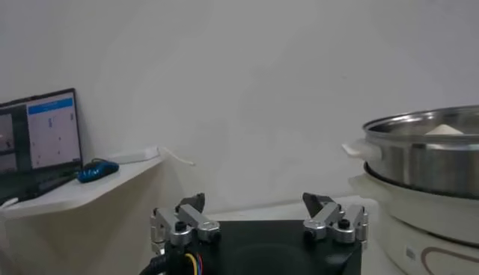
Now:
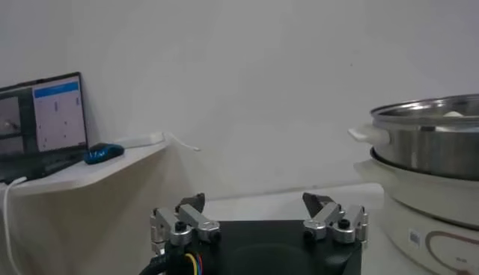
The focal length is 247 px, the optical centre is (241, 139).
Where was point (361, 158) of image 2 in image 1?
[355, 172]
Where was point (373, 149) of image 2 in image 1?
[366, 163]
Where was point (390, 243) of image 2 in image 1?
[387, 257]
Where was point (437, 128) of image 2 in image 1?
[427, 145]
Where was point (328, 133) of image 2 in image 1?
[323, 145]
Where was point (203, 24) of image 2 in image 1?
[197, 39]
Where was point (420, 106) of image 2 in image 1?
[412, 119]
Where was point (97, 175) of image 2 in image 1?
[91, 194]
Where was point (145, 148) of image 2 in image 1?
[140, 163]
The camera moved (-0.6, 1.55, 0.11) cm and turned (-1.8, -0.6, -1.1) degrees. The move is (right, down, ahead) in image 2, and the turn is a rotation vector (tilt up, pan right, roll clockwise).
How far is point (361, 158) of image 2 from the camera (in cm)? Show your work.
Match in image 1: (355, 172)
Lens distortion: small
With the camera's turn undone = (355, 172) rotated by (1.8, 0.6, 1.1) degrees = (357, 166)
Parallax in y = 166 - 158 = 8 px, too small to triangulate
Depth ≈ 68.3 cm
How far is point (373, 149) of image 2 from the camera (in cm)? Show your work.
Match in image 1: (366, 163)
Lens distortion: small
With the camera's turn undone = (366, 163) rotated by (1.8, 0.6, 1.1) degrees = (369, 158)
Parallax in y = 158 - 149 = 9 px, too small to triangulate
Depth ≈ 42.0 cm
